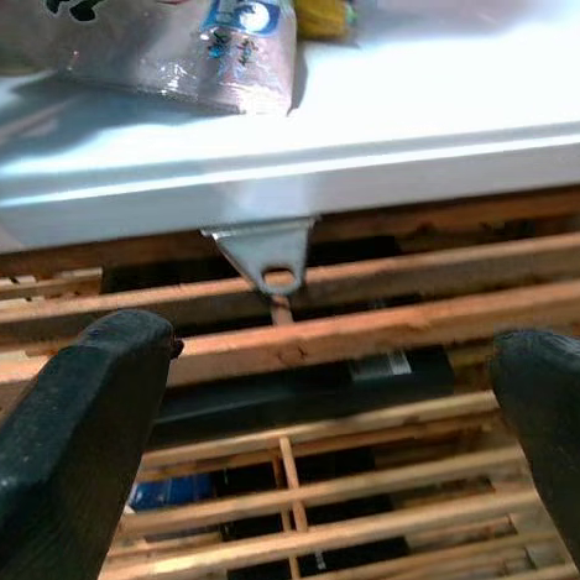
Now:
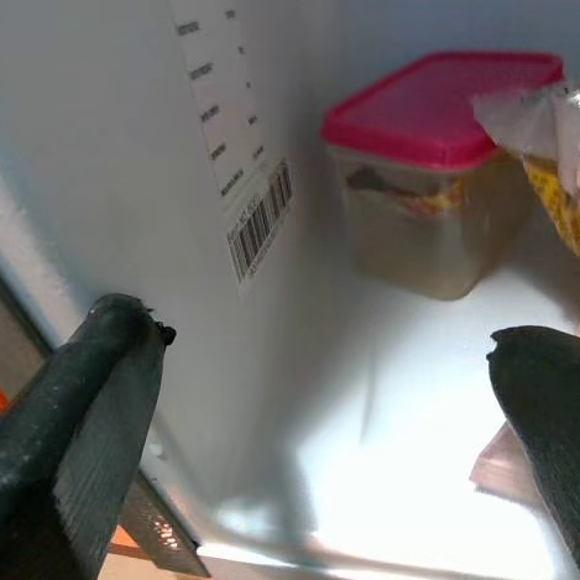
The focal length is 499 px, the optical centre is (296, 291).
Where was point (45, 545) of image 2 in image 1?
on the gripper
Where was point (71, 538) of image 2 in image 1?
on the gripper
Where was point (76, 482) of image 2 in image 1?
on the gripper
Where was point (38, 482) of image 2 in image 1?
on the gripper
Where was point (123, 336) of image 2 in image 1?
on the gripper
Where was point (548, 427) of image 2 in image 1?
on the gripper
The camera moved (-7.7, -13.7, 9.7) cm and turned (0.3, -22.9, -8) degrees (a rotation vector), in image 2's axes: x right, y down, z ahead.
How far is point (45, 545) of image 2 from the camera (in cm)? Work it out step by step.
In image 1: it moves with the camera, so can't triangulate
Depth by eye ~ 5.9 cm
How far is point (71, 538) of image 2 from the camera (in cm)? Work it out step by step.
In image 1: it moves with the camera, so can't triangulate
Depth by eye ~ 6.4 cm
